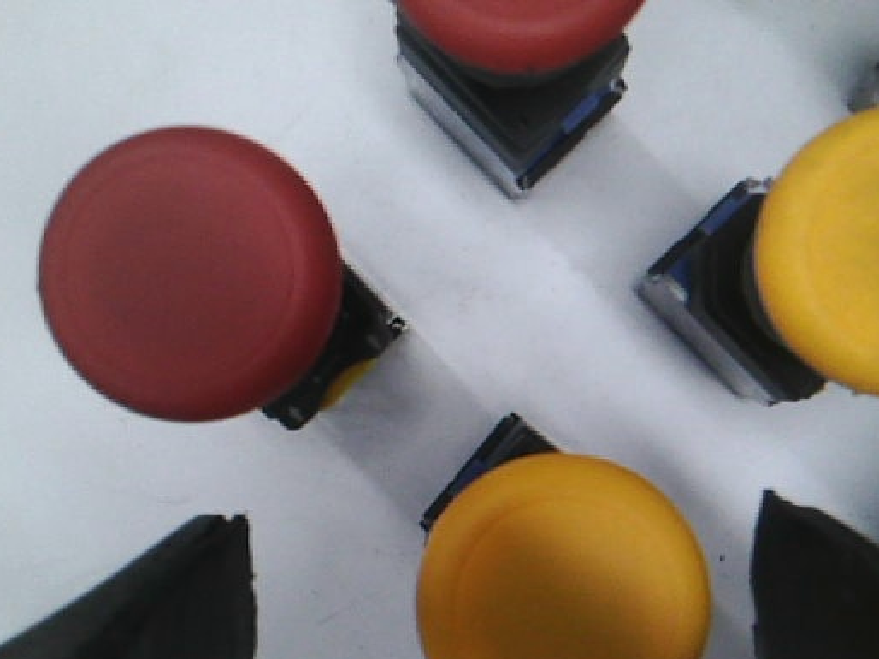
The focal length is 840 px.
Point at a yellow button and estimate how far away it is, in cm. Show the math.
Position in the image: (565, 598)
Edges: (422, 575), (707, 632)
Size in the image = √((707 − 422)² + (632 − 575)²) = 291 px
True size ≈ 3.8 cm
Depth = focal length × true size / size in the image = 840 × 3.8 / 291 = 11.0 cm
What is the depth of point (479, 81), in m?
0.144
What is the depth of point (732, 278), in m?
0.144
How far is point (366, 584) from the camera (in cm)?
18.2
